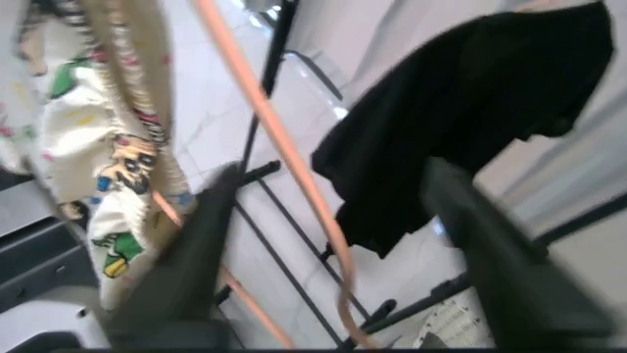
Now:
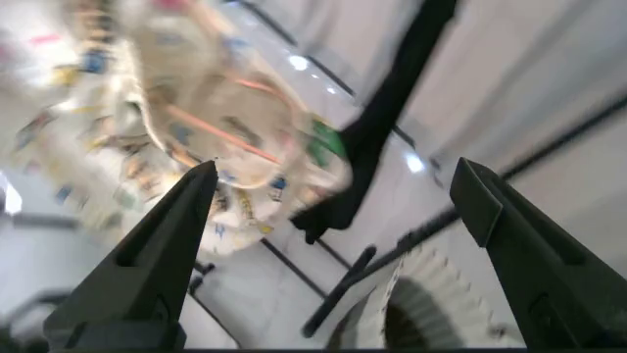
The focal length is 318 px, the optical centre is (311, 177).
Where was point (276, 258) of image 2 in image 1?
[296, 290]
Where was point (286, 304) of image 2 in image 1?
[298, 339]
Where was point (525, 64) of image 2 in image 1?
[569, 150]
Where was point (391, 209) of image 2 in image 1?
[415, 267]
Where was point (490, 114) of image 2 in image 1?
[527, 192]
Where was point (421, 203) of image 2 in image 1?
[446, 268]
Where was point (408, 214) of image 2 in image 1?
[431, 276]
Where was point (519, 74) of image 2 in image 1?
[562, 158]
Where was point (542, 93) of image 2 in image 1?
[583, 180]
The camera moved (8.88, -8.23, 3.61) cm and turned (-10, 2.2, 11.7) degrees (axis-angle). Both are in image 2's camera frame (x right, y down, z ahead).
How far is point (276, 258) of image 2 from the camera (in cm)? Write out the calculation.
In image 1: (296, 290)
Lens distortion: small
With the camera's turn undone = (296, 290) rotated by (10, -2.2, -11.7) degrees = (301, 233)
Shift in x = 301 - 276 = 25 px
Pixels from centre = 301 - 311 = -10 px
Depth = (focal length * move right - pixels from centre * move ahead) / shift = (318 * 8.88 - (-10) * 3.61) / 25 = (2823.84 - (-36.1)) / 25 = 2859.94 / 25 = 114.4 cm
